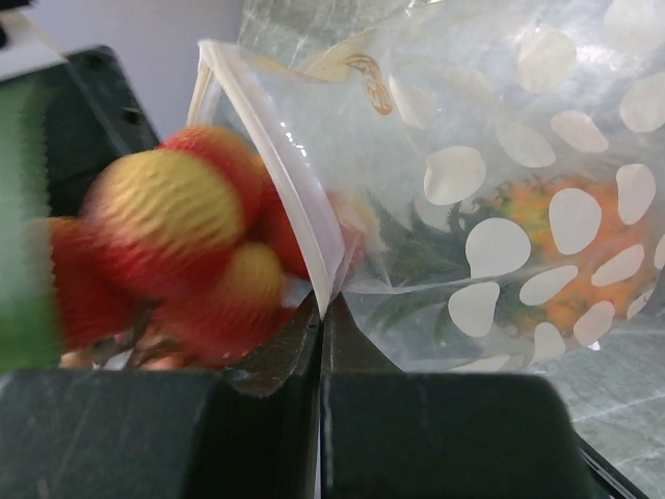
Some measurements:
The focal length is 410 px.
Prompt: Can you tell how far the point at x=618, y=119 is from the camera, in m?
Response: About 0.273 m from the camera.

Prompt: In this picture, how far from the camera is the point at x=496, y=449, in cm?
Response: Somewhere near 3.0 cm.

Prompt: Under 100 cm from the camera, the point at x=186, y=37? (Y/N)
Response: Y.

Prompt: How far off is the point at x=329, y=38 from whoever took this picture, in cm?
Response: Its depth is about 51.2 cm.

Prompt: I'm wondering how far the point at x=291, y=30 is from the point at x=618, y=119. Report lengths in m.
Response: Around 0.451 m, point to point.

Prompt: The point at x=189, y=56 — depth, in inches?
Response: 27.2 in from the camera.

